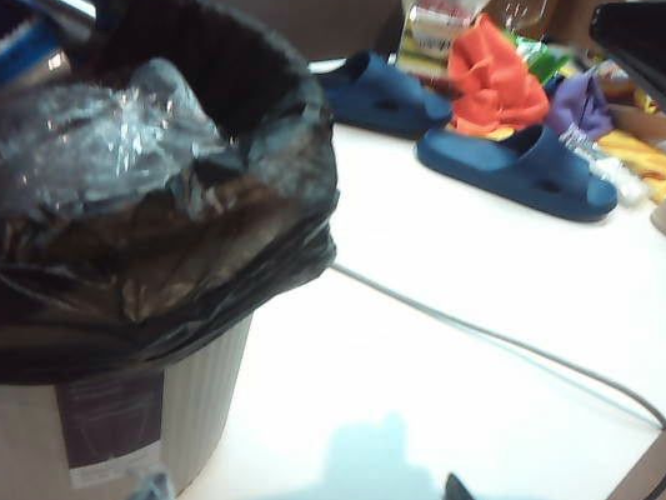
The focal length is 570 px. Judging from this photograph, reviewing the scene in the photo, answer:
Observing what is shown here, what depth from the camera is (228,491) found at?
383mm

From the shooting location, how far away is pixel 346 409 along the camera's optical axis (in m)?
0.451

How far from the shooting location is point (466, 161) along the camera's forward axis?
29.95 inches

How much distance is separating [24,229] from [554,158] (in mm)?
696

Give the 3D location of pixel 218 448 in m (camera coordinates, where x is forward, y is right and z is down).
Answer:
(0.405, -0.082, 0.141)

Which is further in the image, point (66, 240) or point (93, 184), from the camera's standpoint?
point (93, 184)

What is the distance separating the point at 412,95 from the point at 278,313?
43.3 cm

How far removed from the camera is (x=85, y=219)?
164 millimetres

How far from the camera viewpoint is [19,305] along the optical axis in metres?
0.154

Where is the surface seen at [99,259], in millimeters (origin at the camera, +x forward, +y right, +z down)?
(163, -66, 3)

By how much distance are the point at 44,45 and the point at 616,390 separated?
524mm

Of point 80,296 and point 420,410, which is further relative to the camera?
point 420,410

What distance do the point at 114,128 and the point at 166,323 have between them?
4.27 inches

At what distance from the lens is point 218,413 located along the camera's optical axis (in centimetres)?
34.1

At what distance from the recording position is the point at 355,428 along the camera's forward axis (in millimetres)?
439

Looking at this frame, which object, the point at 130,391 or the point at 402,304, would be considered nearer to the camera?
the point at 130,391

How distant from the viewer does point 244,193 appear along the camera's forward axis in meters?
0.199
